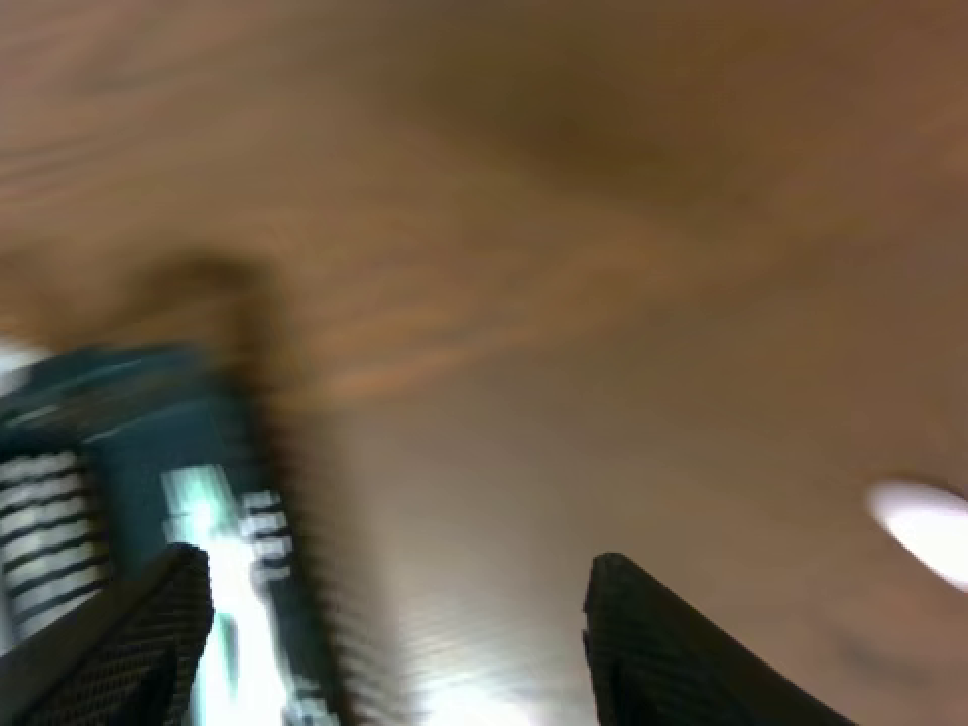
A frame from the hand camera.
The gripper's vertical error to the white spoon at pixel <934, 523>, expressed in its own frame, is 12.5 centimetres down.
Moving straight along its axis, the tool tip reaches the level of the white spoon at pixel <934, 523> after 17.6 centimetres.
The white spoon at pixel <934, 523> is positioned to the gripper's right.
